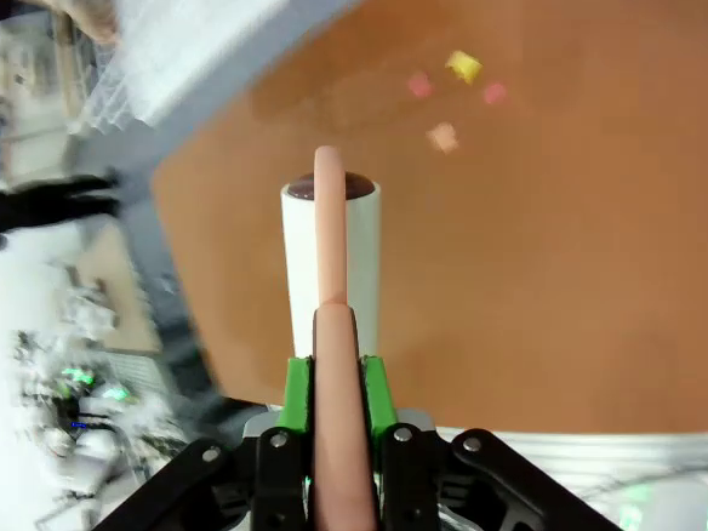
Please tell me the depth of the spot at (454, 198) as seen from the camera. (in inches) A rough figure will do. 19 in.
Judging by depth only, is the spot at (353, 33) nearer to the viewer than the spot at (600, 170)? No.
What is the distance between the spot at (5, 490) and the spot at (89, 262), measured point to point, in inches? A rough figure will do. 145 in.
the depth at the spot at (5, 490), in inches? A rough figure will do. 130 in.
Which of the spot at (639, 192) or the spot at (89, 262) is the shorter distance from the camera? The spot at (639, 192).
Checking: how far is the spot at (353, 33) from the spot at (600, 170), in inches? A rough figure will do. 14 in.
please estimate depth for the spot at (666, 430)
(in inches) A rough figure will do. 15 in.
